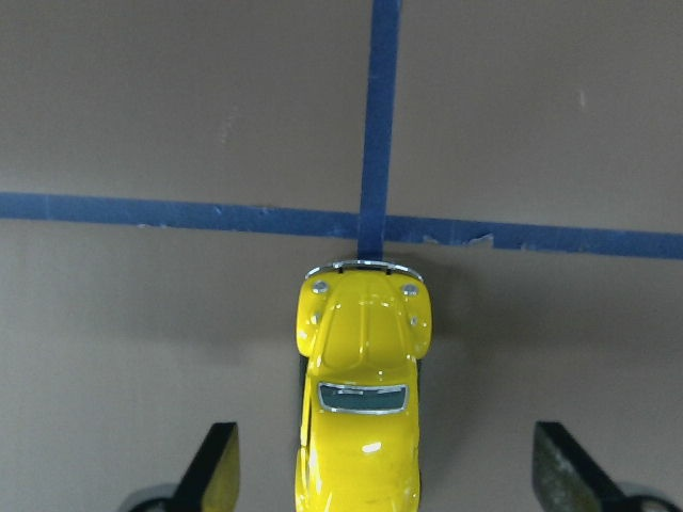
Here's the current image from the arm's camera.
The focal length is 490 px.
> How far is the yellow beetle car located at column 364, row 426 laterally from where the fingertips are?
It comes to 0.6 cm to the left.
> Say whether the blue tape lines located at column 380, row 117 is less than 20 cm from the pincer tips.
yes
> In the wrist camera's image, what's the vertical gap between the yellow beetle car located at column 364, row 426 and the gripper's pointing direction?
Move 0.3 cm up.
